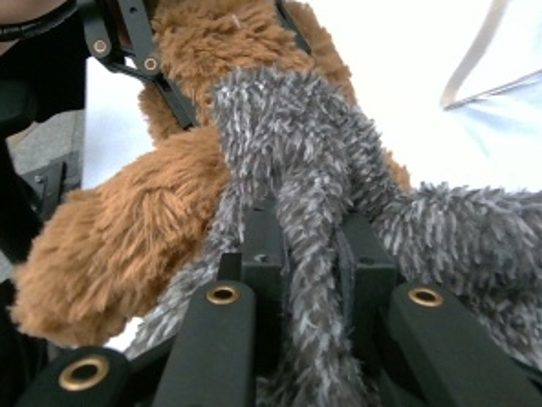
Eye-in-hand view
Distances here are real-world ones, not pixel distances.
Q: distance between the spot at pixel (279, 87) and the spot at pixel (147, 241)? 2.9 inches
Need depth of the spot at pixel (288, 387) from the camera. 2.8 inches
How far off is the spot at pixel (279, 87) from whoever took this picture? 5.5 inches
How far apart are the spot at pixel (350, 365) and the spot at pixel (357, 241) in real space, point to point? 1.0 inches
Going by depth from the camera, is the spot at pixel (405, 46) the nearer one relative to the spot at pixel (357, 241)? No
